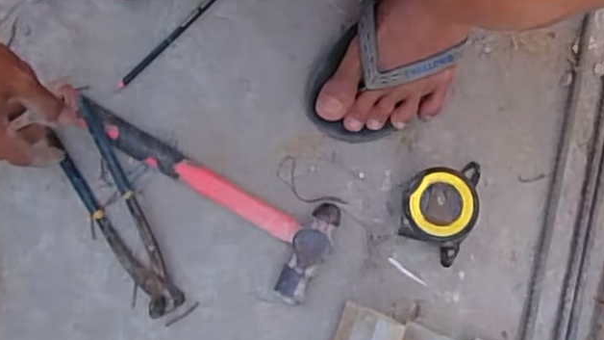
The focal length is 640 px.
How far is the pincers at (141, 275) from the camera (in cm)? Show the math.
Opposite edges: (85, 109), (182, 305)
Actual size parallel to the image plane ~ 20.6 cm
Apparent size = sqrt((182 - 85)**2 + (305 - 109)**2) = 219 px
Depth = focal length * actual size / apparent size = 640 * 20.6 / 219 = 60.2 cm
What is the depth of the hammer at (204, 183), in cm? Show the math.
Opposite edges: (80, 112), (338, 224)
Actual size parallel to the image plane ~ 27.1 cm
Apparent size = sqrt((338 - 80)**2 + (224 - 112)**2) = 281 px
Depth = focal length * actual size / apparent size = 640 * 27.1 / 281 = 61.7 cm
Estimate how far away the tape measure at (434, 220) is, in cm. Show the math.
Opposite edges: (444, 167), (444, 267)
Actual size parallel to the image plane ~ 9.4 cm
Apparent size = 267 - 167 = 100 px
Depth = focal length * actual size / apparent size = 640 * 9.4 / 100 = 60.2 cm
